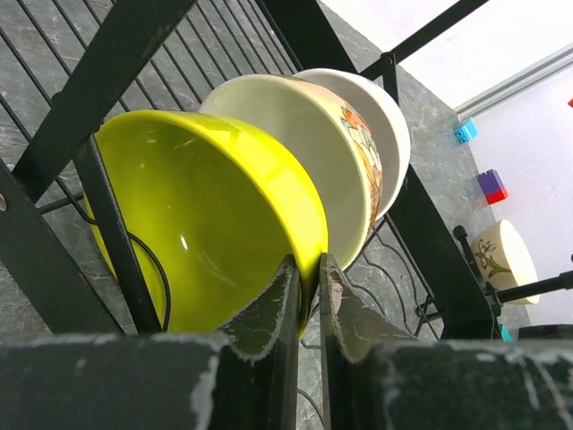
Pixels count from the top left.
Is the spot at (259, 171) more remote from the camera than the spot at (95, 107)?
Yes.

Estimate the camera's range to the spot at (20, 294). Say it as you would aloud.
Seven inches.

how far away is the spot at (534, 57) from the camera in this shot
Say it as you would aloud.
Twenty-seven inches.

